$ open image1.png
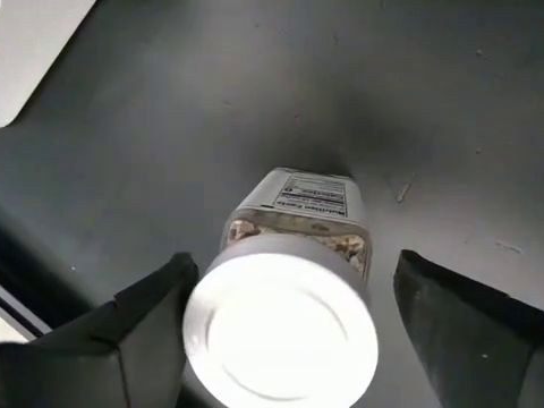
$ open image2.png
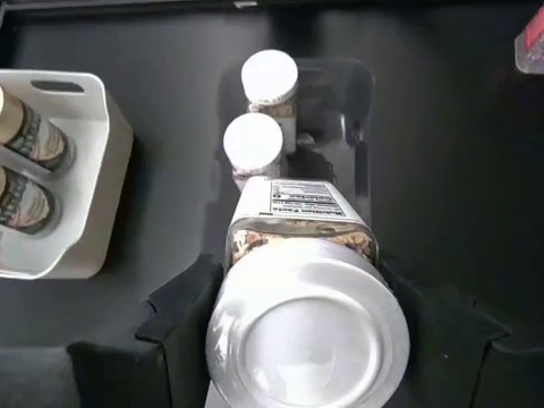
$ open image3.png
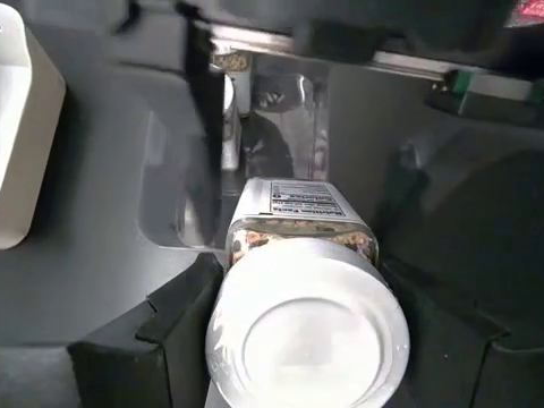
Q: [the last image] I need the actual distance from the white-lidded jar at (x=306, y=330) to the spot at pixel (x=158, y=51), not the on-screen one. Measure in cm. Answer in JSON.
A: {"value_cm": 9}
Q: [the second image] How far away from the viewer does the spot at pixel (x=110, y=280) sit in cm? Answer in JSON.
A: {"value_cm": 37}
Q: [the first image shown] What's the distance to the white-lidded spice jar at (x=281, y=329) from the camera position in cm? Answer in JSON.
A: {"value_cm": 8}
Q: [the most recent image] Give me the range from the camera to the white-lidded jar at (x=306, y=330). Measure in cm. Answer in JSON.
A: {"value_cm": 8}
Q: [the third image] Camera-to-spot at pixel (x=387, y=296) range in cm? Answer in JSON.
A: {"value_cm": 8}
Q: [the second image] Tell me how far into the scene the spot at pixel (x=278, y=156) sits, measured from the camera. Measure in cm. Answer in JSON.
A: {"value_cm": 28}
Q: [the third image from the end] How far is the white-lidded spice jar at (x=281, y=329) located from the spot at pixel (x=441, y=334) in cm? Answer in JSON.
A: {"value_cm": 4}
